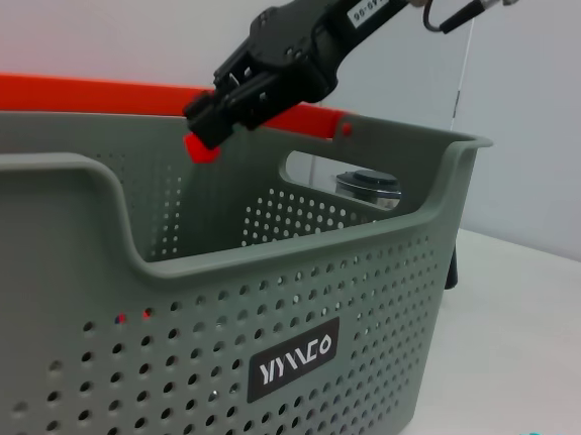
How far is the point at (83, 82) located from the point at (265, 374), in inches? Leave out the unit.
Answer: 10.9
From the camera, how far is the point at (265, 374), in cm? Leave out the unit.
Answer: 24.9
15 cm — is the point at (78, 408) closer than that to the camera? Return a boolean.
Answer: false
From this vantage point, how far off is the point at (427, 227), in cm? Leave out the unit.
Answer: 33.0
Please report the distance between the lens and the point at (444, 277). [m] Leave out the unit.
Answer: 0.372
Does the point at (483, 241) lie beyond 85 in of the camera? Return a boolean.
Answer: false
